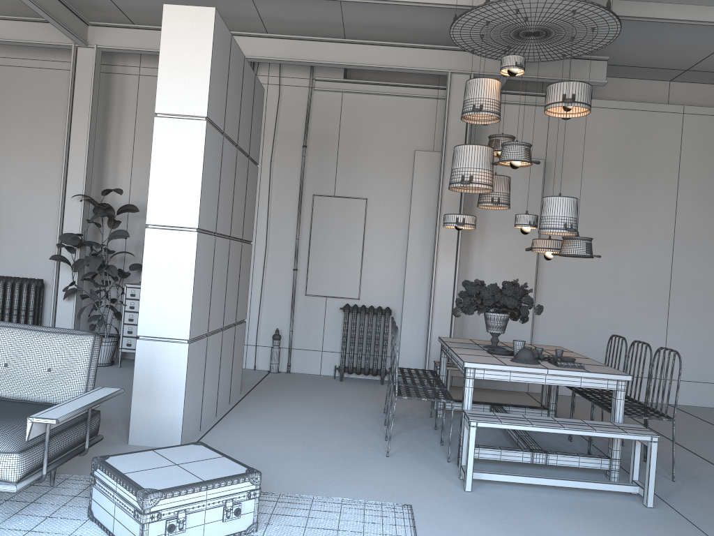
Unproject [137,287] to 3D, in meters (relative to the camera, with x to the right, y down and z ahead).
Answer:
(-2.67, 0.23, 7.52)

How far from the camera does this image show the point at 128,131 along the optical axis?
8.21 metres

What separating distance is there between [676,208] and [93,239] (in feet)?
25.1

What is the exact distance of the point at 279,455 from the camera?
456cm

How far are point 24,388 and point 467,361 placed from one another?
2933 millimetres

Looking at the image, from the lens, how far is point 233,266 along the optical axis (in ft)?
19.0

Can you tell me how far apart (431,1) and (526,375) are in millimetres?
3924

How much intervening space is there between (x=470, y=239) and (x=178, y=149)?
14.4ft

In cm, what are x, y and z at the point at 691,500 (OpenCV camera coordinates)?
(231, 161, 428)

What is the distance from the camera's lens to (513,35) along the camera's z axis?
5691 mm

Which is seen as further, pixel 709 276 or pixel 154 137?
pixel 709 276

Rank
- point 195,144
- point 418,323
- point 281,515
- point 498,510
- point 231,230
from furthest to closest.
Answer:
1. point 418,323
2. point 231,230
3. point 195,144
4. point 498,510
5. point 281,515

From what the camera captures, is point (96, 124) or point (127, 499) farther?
point (96, 124)

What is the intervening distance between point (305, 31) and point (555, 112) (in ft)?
11.5

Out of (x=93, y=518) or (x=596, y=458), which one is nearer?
(x=93, y=518)

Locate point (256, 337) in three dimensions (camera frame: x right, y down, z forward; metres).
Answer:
(-1.33, 0.91, 8.15)

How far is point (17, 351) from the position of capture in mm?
3585

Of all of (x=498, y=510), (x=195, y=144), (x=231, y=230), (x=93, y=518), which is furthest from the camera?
(x=231, y=230)

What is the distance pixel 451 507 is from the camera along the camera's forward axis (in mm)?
3798

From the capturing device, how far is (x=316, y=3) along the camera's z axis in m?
6.88

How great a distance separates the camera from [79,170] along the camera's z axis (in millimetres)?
7576

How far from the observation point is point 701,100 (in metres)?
8.46

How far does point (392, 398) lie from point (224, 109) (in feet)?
9.02
